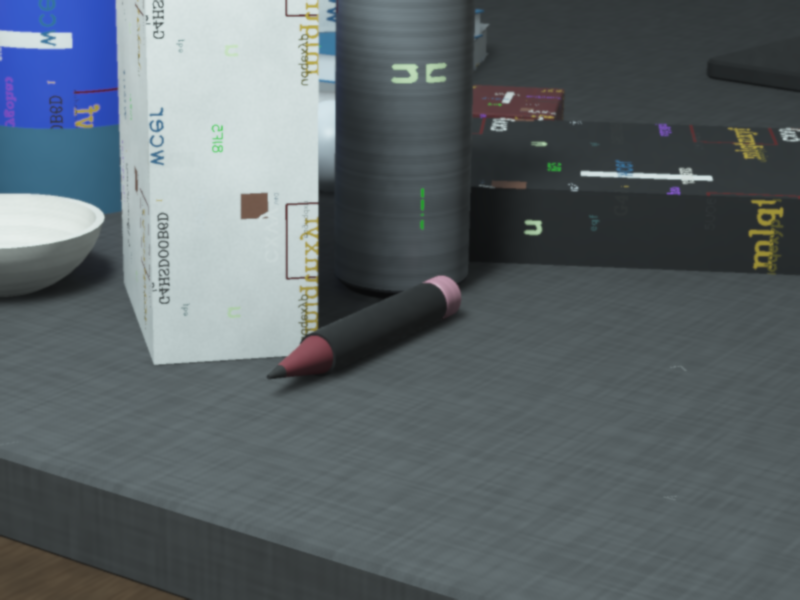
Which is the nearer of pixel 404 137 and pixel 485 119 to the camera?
pixel 404 137

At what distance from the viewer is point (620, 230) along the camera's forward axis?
2.550 ft

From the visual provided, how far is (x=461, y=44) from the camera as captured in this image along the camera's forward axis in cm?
71.2

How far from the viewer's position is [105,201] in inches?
33.41

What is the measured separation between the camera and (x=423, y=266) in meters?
0.729

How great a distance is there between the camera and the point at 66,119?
831mm

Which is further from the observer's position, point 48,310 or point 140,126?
point 48,310

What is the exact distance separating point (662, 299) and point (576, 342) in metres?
0.066

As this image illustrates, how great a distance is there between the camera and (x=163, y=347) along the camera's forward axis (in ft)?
2.154

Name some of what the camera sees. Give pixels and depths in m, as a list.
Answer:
- marker (371, 329): 0.663 m

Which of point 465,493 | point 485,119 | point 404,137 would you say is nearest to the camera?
point 465,493

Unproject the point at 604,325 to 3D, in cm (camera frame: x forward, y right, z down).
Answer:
(71.0, 7.6, 0.9)

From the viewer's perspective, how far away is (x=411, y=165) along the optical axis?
2.348 ft

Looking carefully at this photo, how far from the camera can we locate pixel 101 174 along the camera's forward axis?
0.844m

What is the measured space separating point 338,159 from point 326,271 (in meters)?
0.058

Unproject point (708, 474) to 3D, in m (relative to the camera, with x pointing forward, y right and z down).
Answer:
(0.574, 0.093, 0.053)

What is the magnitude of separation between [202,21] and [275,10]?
0.081 feet

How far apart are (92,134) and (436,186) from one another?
191 mm
